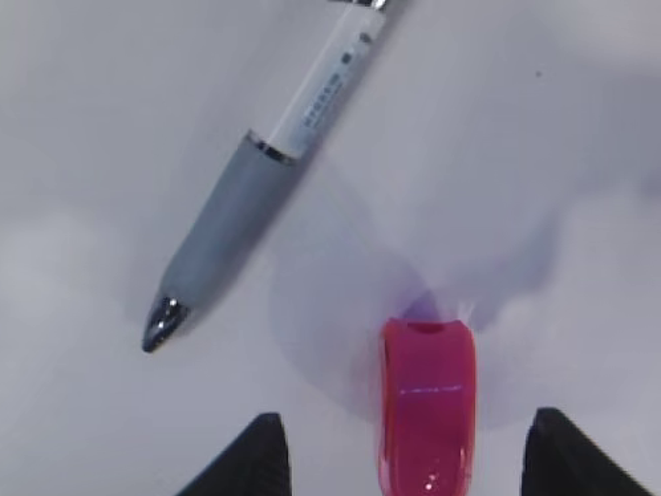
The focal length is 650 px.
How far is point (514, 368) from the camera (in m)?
0.164
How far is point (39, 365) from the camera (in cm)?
15.7
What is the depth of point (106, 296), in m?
0.153
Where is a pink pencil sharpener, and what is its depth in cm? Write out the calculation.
Pixel: (428, 417)
Endpoints: (384, 420), (474, 423)
Span in the image = √((474 - 384)² + (423 - 420)²) = 90 px
Real span ≈ 1.8 cm
Distance = focal length × real span / span in the image = 650 × 1.8 / 90 = 13.0 cm
